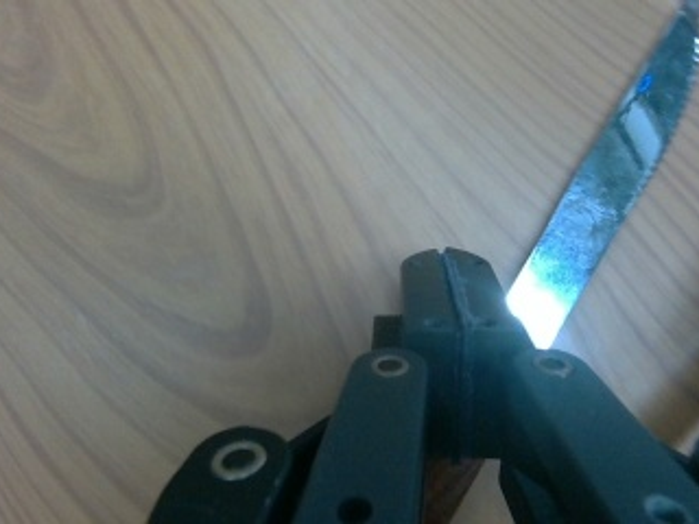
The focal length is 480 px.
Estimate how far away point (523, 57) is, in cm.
12.1
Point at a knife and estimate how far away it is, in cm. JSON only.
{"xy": [610, 186], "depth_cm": 11.5}
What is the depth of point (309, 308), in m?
0.11
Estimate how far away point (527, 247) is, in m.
0.11
